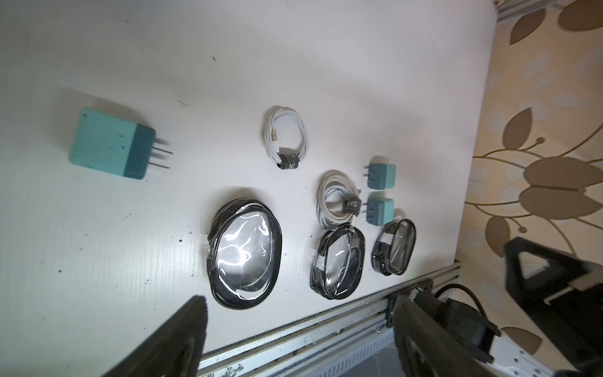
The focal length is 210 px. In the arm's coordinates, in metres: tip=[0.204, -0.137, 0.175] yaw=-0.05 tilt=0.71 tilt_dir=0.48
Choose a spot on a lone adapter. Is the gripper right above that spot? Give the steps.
Lone adapter: pixel (110, 145)
Where the gripper would land: (213, 223)
Gap right in the image ≈ -0.072 m
Gap up in the image ≈ 0.072 m
Image right, in the arm's axes = (cos(yaw), sin(yaw)) = (cos(-0.05), sin(-0.05)) = (0.999, -0.050)
Image up, in the arm's axes = (-sin(yaw), cos(yaw)) = (0.050, 0.999)
Move = gap right × image right + gap up × image up = -0.072 × (0.999, -0.050) + 0.072 × (0.050, 0.999) = (-0.068, 0.076) m
Target = tip + move = (0.204, -0.137) + (-0.068, 0.076) = (0.136, -0.061) m
Distance to move = √((-0.068)² + 0.076²) = 0.102 m
Lined up (within 0.02 m)? 0.102 ≥ 0.02, so no
